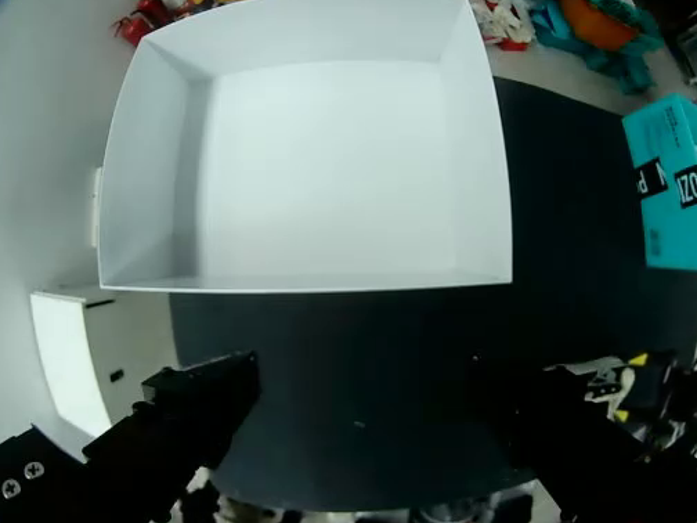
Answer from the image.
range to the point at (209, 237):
13.7 in
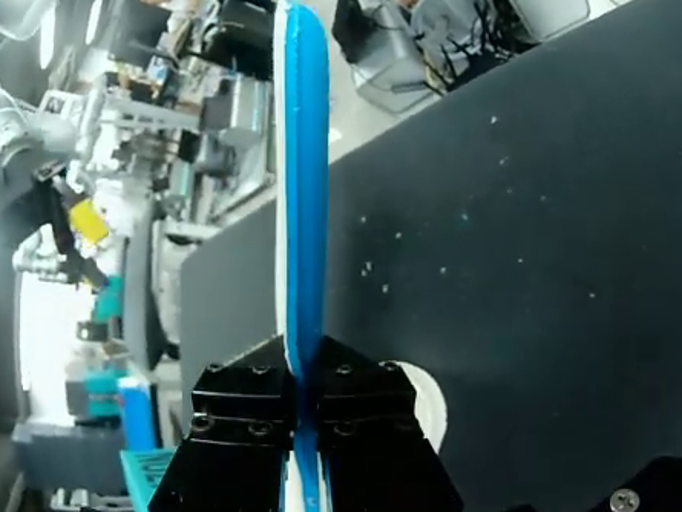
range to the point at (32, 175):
8.4 in
